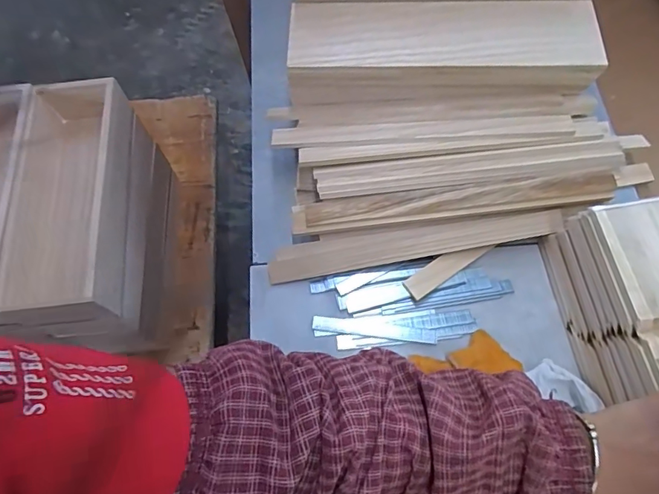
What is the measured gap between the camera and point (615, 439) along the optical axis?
292 millimetres

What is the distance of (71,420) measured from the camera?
209 mm

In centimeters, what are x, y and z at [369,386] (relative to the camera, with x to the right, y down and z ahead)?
(2.4, 8.4, 28.2)

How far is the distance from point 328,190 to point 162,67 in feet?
4.42

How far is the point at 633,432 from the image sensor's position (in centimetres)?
28.9

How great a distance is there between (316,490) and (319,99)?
0.35 metres

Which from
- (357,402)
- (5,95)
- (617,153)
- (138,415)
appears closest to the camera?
(138,415)

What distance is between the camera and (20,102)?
57.0cm

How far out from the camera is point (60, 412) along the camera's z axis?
8.13 inches

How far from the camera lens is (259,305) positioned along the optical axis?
464mm

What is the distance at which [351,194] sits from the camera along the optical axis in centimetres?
44.1

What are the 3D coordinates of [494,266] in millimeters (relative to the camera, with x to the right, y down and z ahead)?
(162, 19, 463)

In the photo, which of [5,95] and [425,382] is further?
[5,95]

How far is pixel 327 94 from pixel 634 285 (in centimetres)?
30.9

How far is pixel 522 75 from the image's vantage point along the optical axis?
430mm

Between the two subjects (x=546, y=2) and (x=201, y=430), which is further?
(x=546, y=2)

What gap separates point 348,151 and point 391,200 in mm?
62

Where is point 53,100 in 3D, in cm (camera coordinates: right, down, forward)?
(-34.3, -18.2, 58.3)

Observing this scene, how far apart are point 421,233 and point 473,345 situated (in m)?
0.11

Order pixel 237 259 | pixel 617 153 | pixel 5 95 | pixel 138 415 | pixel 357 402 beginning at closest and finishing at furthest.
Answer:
1. pixel 138 415
2. pixel 357 402
3. pixel 617 153
4. pixel 5 95
5. pixel 237 259

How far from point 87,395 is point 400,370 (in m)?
0.18

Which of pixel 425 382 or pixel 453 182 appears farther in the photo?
pixel 453 182

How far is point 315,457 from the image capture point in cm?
26.3
